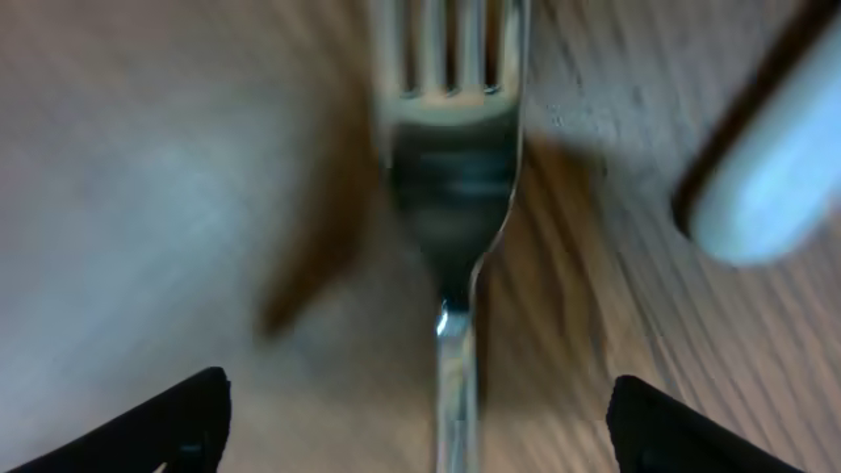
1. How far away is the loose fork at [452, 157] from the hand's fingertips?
52 mm.
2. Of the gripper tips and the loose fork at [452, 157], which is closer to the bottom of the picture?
The gripper tips.
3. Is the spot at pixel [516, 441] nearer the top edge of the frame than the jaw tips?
No.
